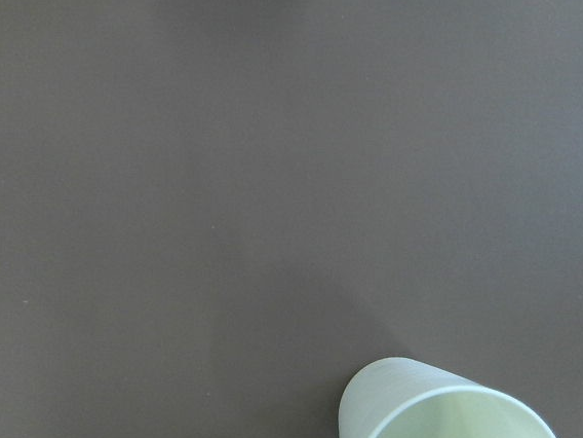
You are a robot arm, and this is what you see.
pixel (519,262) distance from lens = 9.9 inches.
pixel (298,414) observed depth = 9.4 inches.
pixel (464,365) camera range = 9.7 inches.
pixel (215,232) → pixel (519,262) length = 6.3 inches.
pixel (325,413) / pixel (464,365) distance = 3.0 inches.
